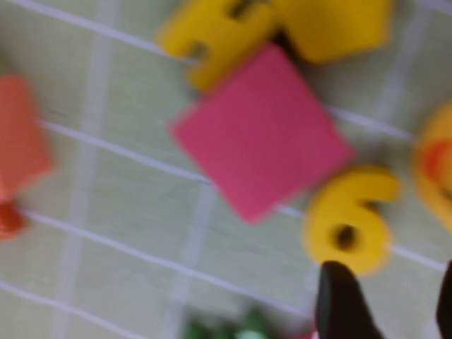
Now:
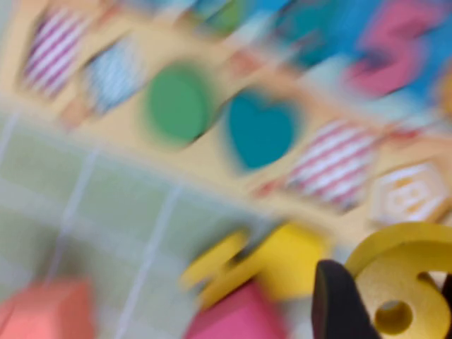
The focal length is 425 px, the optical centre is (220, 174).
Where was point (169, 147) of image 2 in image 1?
out of view
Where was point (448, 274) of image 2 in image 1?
on the gripper
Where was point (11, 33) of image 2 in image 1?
out of view
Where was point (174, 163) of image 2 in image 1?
out of view
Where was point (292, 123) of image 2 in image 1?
out of view
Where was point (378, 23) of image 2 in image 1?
out of view
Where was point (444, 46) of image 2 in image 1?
out of view
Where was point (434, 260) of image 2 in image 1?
moved
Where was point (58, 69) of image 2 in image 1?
out of view
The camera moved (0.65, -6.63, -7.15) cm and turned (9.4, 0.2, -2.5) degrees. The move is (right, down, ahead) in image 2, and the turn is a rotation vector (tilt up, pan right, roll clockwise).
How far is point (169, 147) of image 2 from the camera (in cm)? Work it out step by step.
Same point in image 1: out of view, so can't triangulate
Depth ≈ 23.2 cm
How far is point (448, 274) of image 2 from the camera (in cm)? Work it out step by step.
Same point in image 1: it moves with the camera, so can't triangulate
Depth ≈ 11.2 cm
